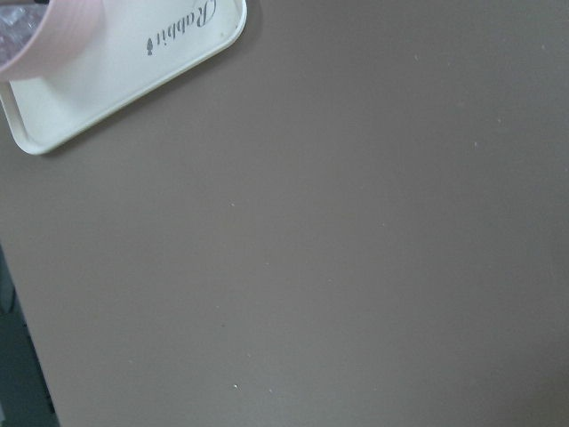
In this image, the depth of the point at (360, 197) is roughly 38 centimeters.
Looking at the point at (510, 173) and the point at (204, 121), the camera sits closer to the point at (510, 173).
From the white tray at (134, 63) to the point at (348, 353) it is 38 centimeters.
